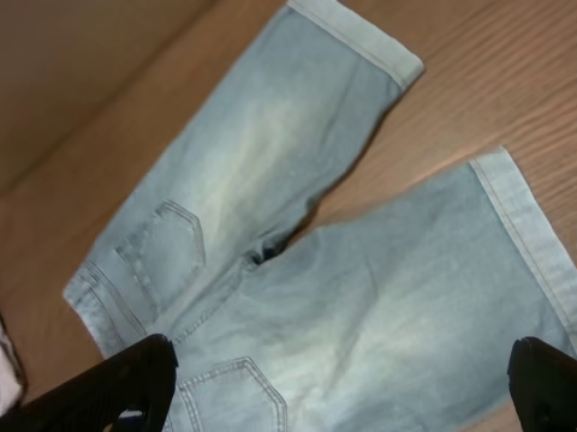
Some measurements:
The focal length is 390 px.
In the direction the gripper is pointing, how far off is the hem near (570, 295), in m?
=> 0.205 m.
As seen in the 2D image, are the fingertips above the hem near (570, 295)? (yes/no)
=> No.
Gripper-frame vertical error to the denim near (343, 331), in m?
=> Down: 0.209 m.
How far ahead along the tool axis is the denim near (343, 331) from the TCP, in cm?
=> 24.7 cm.
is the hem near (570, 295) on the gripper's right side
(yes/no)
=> Yes.
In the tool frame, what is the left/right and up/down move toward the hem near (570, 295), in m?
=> Right: 0.196 m / down: 0.132 m.
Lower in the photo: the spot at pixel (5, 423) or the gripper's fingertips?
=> The spot at pixel (5, 423).
